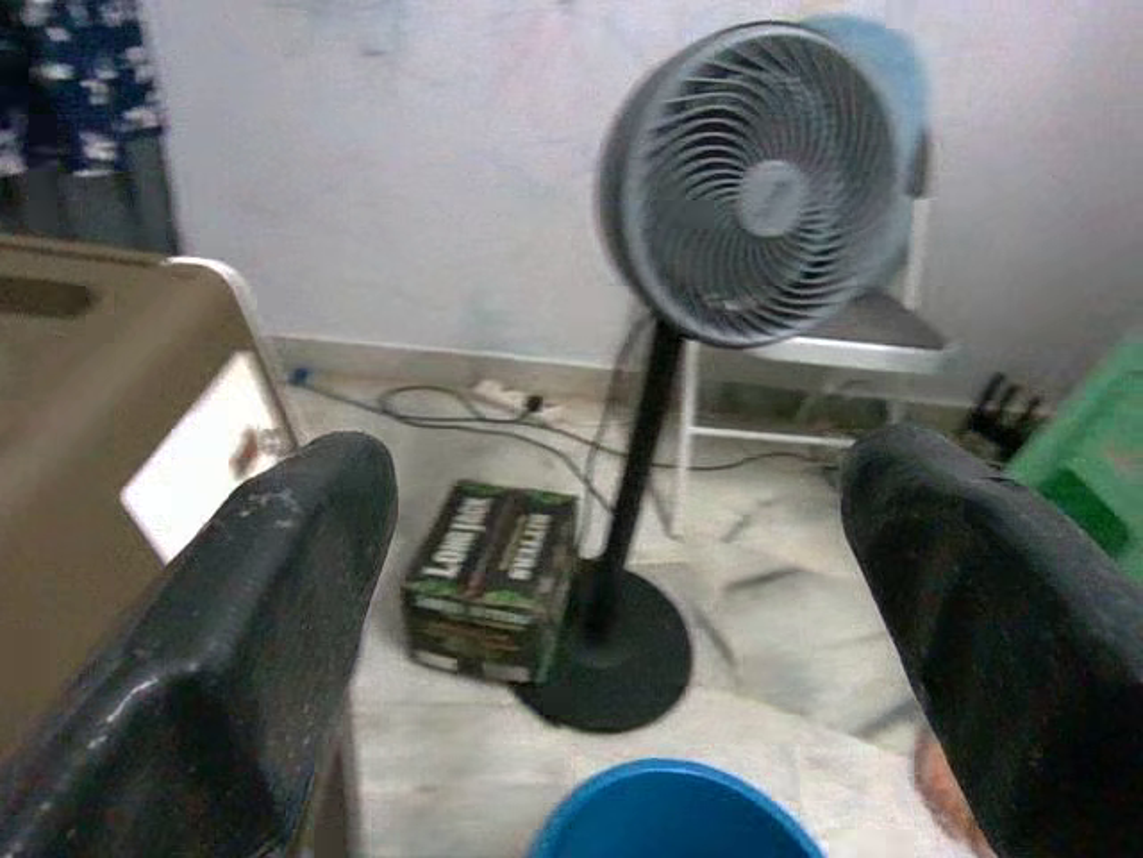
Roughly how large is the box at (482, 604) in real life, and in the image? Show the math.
Physical span ≈ 25.1 cm
Endpoints: (470, 672), (505, 488)
Span in pixels = √((505 − 470)² + (672 − 488)²) = 187 px
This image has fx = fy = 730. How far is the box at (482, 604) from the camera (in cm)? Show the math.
Distance = focal length × physical span ÷ span in pixels = 730 × 25.1 ÷ 187 = 98.0 cm
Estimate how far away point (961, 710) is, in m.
0.07
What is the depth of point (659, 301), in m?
0.60
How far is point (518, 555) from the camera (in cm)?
93.7
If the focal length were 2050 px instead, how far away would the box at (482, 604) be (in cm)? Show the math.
Distance = focal length × physical span ÷ span in pixels = 2050 × 25.1 ÷ 187 = 275.2 cm
